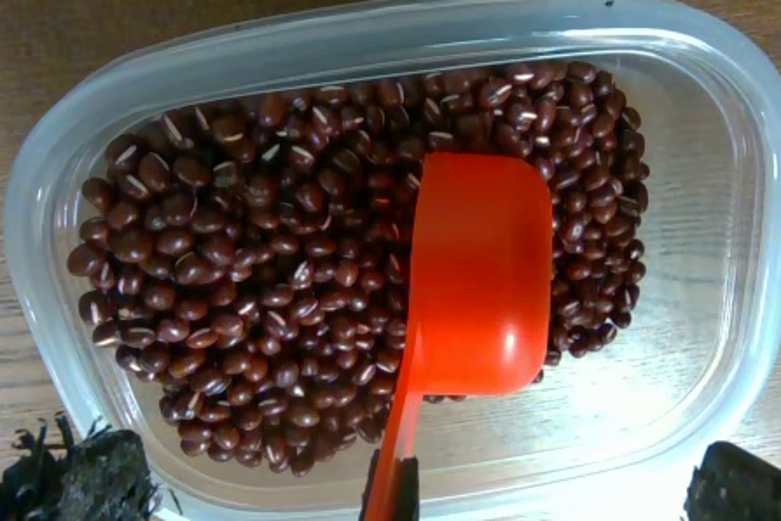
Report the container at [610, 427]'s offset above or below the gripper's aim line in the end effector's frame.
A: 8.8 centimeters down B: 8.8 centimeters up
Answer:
A
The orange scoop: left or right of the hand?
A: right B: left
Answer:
A
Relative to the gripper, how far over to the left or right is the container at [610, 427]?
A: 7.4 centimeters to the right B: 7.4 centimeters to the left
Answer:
A
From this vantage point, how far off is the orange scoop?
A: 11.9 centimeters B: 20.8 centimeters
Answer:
A
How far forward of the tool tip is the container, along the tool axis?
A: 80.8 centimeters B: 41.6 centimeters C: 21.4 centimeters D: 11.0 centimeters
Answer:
D
